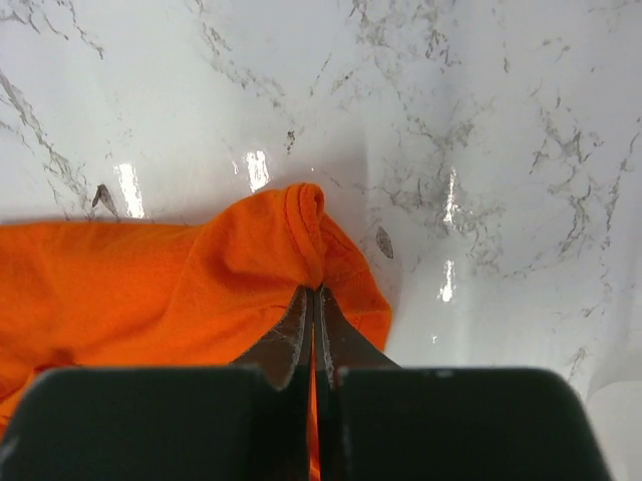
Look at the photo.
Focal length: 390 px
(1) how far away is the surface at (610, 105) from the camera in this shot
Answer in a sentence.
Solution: In this image, the depth of the surface at (610, 105) is roughly 5.0 inches.
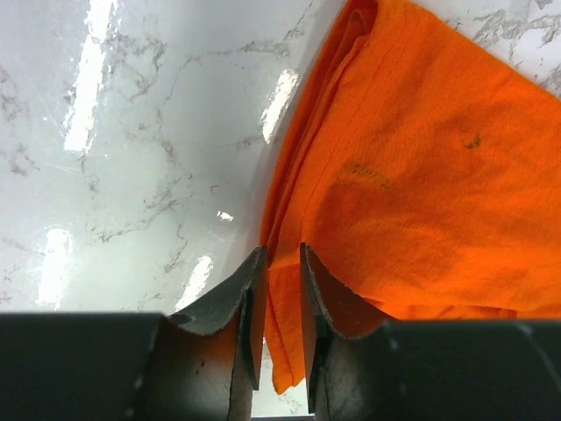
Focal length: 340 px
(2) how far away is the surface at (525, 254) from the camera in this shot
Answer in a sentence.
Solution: In this image, the depth of the surface at (525, 254) is roughly 6.6 inches.
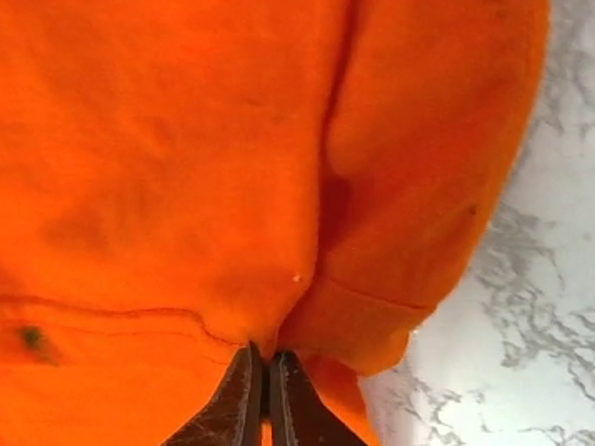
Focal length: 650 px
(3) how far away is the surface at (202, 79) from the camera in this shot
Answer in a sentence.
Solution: In this image, the depth of the surface at (202, 79) is roughly 5.9 inches.
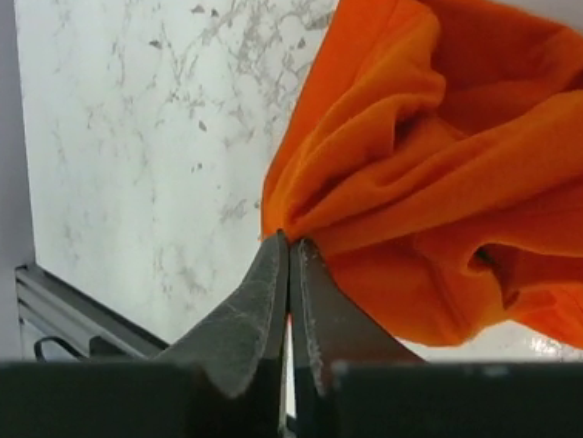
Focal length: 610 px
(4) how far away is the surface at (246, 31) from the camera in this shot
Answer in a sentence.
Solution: In this image, the depth of the surface at (246, 31) is roughly 16.8 inches.
